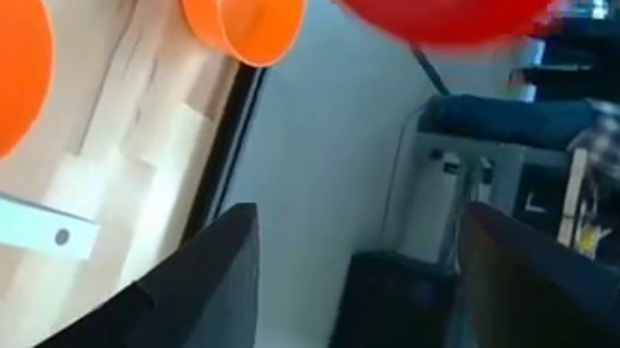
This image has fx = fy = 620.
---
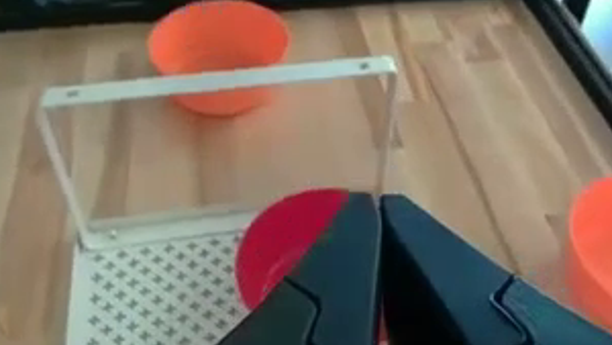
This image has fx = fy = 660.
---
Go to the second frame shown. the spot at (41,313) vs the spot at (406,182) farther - the spot at (406,182)
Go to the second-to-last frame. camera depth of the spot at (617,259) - 10ft
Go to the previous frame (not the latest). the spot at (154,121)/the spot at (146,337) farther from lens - the spot at (154,121)
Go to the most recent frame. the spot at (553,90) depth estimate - 2ft
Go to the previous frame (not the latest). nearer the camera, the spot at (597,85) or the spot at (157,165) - the spot at (157,165)
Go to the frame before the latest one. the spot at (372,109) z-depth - 9ft
